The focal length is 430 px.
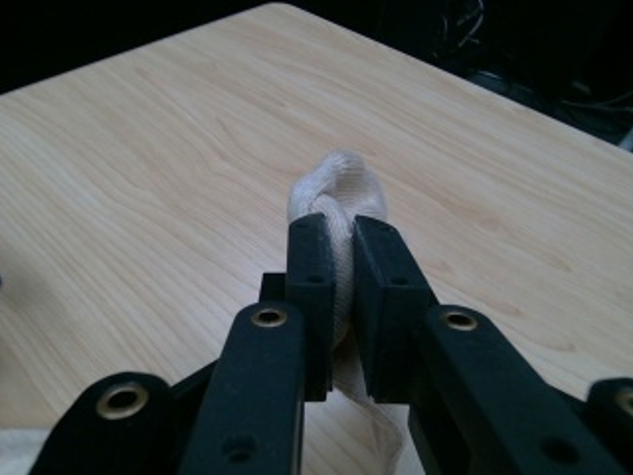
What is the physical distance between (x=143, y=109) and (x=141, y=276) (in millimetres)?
178

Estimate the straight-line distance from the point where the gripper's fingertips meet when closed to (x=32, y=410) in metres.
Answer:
0.180

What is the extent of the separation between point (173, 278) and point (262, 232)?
0.064 meters

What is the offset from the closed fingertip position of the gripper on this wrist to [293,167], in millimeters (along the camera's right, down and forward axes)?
(-23, -61, 220)

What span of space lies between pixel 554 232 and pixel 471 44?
1.553 m

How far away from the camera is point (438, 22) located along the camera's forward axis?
1.631m

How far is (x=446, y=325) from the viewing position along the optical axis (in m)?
0.071

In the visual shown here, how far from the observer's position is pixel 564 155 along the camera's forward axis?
1.232 feet

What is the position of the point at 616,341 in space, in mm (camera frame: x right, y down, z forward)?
(175, 61, 255)

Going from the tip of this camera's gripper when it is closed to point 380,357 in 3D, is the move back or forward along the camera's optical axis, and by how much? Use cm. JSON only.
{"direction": "back", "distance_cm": 3.4}

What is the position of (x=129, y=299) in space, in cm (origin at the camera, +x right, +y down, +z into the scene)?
(-10.7, 3.6, 24.2)

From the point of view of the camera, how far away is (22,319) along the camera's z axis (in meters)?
0.227

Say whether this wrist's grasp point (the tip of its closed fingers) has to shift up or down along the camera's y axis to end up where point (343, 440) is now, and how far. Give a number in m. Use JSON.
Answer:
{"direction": "down", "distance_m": 0.089}

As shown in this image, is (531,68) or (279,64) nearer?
(279,64)

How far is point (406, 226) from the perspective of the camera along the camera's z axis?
30.0 cm

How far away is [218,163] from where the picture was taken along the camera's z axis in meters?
0.328

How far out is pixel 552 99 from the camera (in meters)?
1.464

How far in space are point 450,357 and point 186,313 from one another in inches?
7.91

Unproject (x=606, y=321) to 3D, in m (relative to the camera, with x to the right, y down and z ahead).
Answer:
(0.175, 0.051, 0.263)

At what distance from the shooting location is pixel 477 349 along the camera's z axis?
65 mm

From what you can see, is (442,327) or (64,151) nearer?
(442,327)

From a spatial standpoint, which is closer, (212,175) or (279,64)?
(212,175)

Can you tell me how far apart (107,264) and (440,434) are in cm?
23.9

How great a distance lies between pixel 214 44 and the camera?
45.2 cm

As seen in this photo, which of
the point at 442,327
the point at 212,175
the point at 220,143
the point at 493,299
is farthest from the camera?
the point at 220,143

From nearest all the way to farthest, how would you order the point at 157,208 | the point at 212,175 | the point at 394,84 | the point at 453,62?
the point at 157,208, the point at 212,175, the point at 394,84, the point at 453,62

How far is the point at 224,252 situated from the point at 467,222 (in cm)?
17.1
